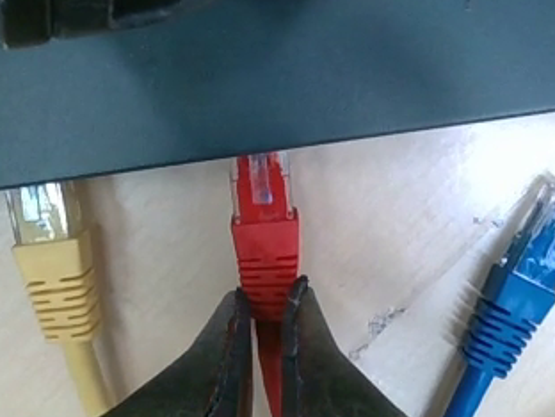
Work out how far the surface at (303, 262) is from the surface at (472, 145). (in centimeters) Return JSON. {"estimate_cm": 4.5}
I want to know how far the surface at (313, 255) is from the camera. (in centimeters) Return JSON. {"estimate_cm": 15.5}
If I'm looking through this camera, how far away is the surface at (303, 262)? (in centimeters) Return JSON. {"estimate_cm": 15.5}
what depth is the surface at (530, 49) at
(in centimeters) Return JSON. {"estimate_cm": 12.1}
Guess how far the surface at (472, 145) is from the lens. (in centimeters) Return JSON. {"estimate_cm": 15.0}
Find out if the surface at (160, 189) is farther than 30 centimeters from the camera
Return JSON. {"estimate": false}
